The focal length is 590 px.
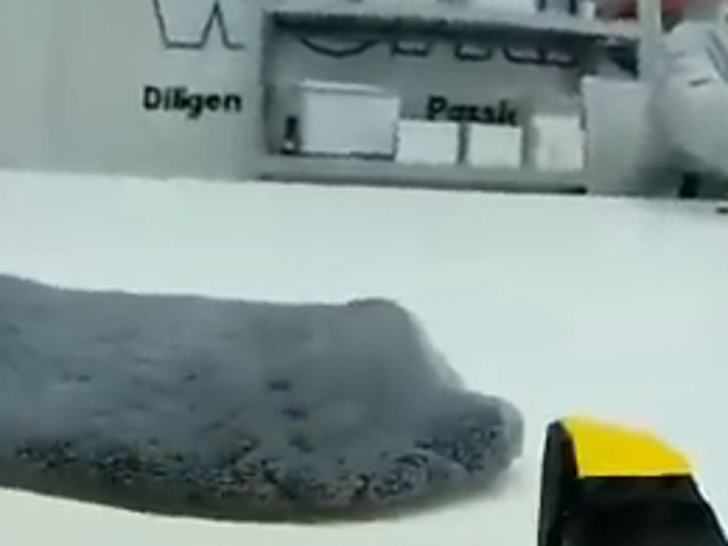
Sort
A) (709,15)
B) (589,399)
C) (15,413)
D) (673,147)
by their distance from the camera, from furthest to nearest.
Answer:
(709,15) → (673,147) → (589,399) → (15,413)

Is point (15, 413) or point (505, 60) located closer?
point (15, 413)

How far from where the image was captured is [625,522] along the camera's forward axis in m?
0.085

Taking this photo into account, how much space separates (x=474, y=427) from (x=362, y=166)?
2.011 meters

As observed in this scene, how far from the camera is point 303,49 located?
2459 mm

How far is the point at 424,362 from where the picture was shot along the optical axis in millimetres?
257

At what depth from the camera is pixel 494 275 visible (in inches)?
18.05

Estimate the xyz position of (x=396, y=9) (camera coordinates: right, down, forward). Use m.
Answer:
(0.132, -0.877, 1.863)

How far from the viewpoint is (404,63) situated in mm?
2529

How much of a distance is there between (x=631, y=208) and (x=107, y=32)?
7.847ft

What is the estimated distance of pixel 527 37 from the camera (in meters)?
2.515

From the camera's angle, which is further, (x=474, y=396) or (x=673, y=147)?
(x=673, y=147)

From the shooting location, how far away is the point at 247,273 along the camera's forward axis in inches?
16.47

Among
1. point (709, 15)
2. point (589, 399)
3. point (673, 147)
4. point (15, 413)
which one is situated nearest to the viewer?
point (15, 413)

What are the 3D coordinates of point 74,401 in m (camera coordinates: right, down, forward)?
(-0.100, 0.050, 0.191)

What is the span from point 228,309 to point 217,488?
15.3 centimetres

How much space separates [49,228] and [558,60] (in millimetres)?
2605

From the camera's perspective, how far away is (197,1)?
7.795ft

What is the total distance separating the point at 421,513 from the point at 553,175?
228.4 centimetres

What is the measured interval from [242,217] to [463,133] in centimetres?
177.2

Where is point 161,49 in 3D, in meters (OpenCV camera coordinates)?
(-0.904, -1.002, 2.414)

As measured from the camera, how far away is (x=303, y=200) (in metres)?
0.779

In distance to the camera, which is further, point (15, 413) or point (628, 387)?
point (628, 387)
